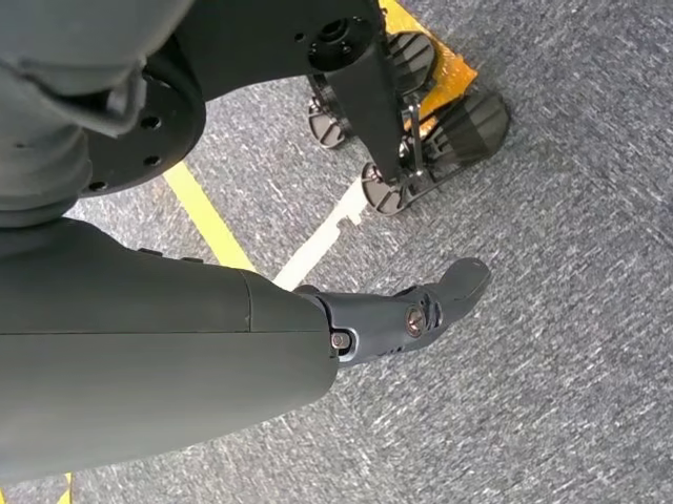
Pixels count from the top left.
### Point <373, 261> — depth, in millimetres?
Roughly 678 mm

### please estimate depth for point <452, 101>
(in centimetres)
Roughly 59.5 cm

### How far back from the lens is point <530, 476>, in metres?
Roughly 0.549 m

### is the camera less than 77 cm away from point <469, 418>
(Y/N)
Y

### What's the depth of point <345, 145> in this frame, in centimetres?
Roughly 71.5 cm

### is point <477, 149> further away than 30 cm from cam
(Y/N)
Y

